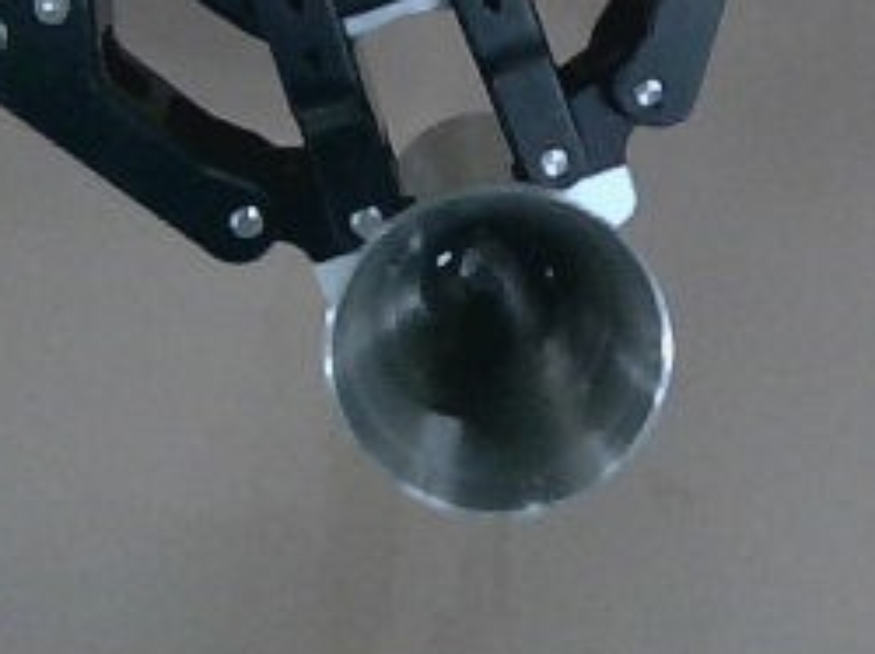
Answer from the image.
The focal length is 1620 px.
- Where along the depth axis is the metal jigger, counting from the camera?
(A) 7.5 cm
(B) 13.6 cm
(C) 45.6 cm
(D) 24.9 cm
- (D) 24.9 cm
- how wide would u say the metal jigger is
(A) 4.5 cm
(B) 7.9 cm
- (A) 4.5 cm
